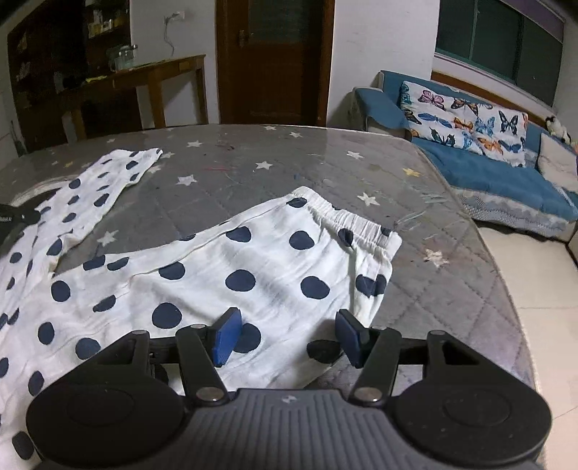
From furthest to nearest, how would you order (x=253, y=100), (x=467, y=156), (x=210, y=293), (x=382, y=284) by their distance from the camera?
(x=253, y=100)
(x=467, y=156)
(x=382, y=284)
(x=210, y=293)

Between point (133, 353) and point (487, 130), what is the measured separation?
225.2 cm

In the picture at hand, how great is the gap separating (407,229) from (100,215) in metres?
0.324

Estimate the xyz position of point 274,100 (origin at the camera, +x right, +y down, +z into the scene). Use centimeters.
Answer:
(-12.3, -116.1, 211.8)

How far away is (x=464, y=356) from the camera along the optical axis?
2.57 inches

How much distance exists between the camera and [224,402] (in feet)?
0.173

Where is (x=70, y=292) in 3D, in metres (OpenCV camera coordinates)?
(-0.170, 0.041, 0.155)

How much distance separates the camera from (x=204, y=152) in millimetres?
380

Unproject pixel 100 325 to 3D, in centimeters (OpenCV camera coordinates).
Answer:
(-11.4, 5.3, 12.8)

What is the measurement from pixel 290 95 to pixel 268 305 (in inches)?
89.98

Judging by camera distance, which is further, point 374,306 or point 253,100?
point 253,100

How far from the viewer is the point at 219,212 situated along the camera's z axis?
26.4 centimetres

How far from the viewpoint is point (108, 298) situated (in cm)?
14.9

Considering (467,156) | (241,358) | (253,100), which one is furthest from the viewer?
(253,100)

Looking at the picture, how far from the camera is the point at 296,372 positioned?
0.127 meters

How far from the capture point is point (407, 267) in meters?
0.206

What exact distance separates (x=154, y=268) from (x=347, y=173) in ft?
0.813

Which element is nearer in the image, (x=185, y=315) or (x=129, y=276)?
(x=185, y=315)

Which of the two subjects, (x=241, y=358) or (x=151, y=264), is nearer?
(x=241, y=358)

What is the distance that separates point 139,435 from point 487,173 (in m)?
1.736

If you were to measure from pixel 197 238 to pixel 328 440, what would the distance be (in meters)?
0.196

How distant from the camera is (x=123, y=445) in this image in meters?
0.032

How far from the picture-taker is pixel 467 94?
1508 mm
